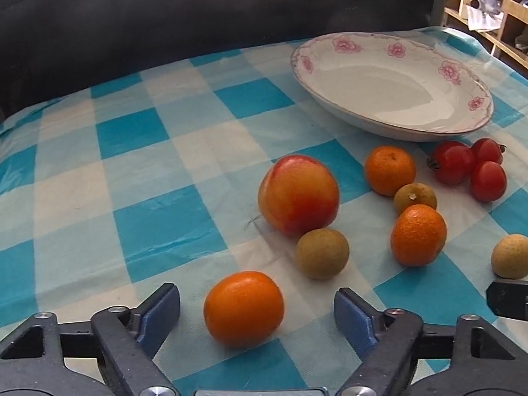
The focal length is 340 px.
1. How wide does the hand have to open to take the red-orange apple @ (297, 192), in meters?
~0.040 m
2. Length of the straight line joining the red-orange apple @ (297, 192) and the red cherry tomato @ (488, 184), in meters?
~0.134 m
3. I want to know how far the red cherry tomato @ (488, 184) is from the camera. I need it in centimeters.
~18.7 cm
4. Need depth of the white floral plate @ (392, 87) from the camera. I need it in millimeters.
~277 mm
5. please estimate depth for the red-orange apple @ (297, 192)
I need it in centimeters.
~15.9 cm
